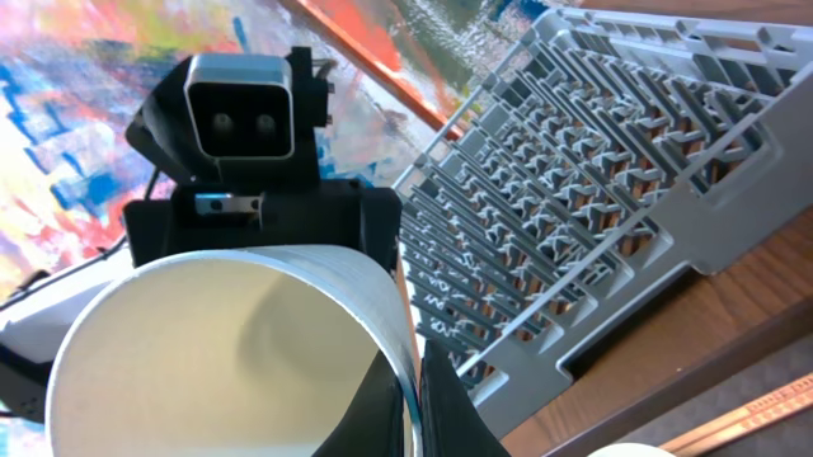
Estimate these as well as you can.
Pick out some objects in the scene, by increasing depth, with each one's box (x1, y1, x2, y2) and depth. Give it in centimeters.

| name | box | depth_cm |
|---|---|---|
| gray plastic dish rack | [395, 9, 813, 437] | 48.8 |
| colorful abstract painting | [0, 0, 545, 301] | 79.6 |

